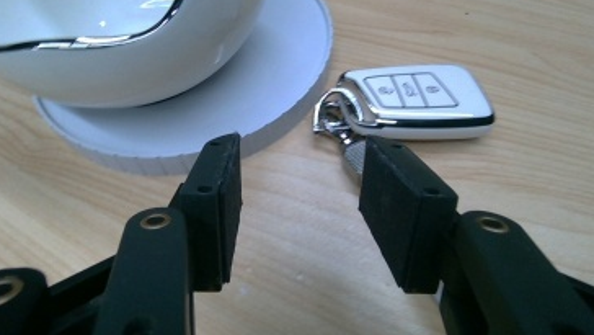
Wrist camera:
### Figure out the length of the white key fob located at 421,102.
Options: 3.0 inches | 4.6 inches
3.0 inches

